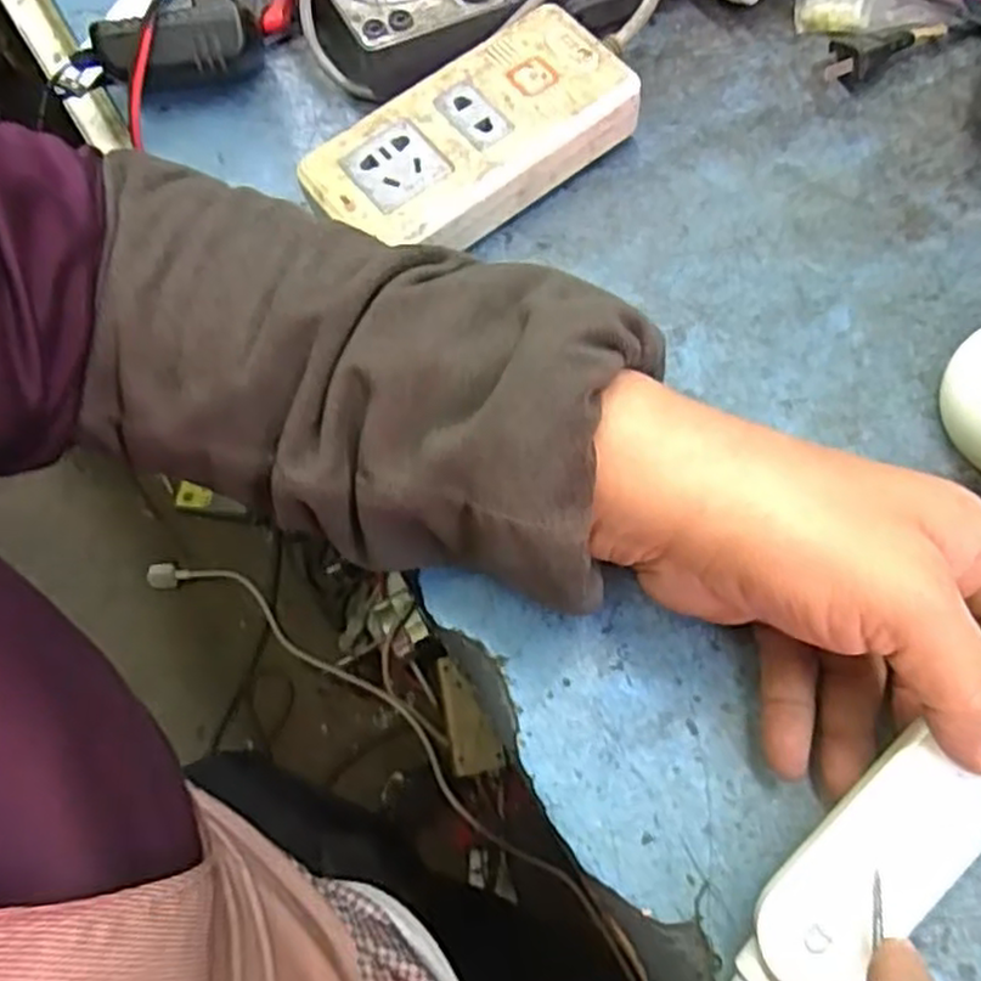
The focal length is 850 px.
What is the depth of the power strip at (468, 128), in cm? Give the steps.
Edges: (347, 225), (613, 52)
Physical span ≈ 14.4 cm
Span in the image = sqrt((613 - 347)^2 + (225 - 52)^2) = 317 px
Distance from the camera = focal length * physical span / span in the image = 850 * 14.4 / 317 = 38.6 cm
